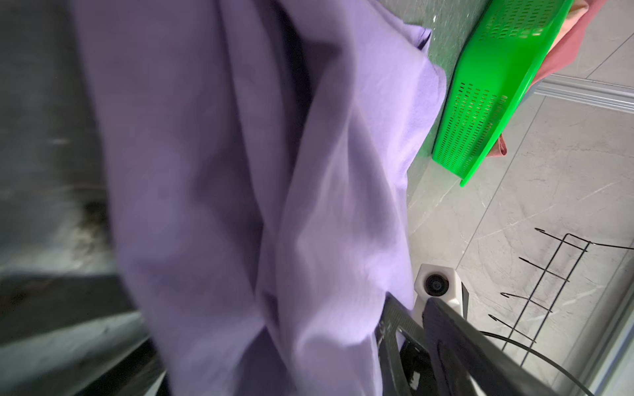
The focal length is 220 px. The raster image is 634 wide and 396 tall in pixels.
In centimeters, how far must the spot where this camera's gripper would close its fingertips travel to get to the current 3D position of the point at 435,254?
65.5

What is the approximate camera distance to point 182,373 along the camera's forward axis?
6.6 centimetres

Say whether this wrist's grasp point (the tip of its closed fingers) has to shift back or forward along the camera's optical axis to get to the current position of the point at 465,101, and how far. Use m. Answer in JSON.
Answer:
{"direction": "forward", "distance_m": 0.280}

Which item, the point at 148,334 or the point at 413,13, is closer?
the point at 148,334

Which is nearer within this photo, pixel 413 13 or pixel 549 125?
pixel 413 13

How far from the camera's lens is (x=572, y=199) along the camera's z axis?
1.730 feet

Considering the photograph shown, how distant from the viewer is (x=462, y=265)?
1.995ft

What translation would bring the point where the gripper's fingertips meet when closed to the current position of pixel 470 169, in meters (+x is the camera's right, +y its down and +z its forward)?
(0.339, -0.094, 0.395)

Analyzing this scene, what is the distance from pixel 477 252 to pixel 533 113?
368 mm

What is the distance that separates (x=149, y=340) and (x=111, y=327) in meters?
0.014

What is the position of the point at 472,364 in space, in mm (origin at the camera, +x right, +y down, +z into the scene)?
(47, 50, 67)

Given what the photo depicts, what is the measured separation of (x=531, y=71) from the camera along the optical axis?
0.283 meters

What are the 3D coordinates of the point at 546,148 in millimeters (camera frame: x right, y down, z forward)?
(579, -97, 557)

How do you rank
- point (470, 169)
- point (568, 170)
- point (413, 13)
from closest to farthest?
point (413, 13)
point (470, 169)
point (568, 170)

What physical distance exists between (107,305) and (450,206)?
28.38 inches

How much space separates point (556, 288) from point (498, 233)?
0.154 m

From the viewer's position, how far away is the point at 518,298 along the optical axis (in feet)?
1.808

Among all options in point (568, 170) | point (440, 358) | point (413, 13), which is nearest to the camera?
point (440, 358)

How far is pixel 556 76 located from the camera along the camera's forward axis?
0.553 m

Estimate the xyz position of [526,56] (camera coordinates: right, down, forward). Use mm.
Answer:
(268, -159, 282)

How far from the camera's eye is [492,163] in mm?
604

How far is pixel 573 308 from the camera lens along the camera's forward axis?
0.504 meters

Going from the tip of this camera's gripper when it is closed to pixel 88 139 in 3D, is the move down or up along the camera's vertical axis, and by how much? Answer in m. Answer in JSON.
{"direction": "up", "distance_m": 0.062}

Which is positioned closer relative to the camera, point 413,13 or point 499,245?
point 413,13

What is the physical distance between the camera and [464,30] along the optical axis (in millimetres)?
307

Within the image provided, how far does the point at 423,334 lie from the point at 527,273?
2.076 ft

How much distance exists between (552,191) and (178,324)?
78.4cm
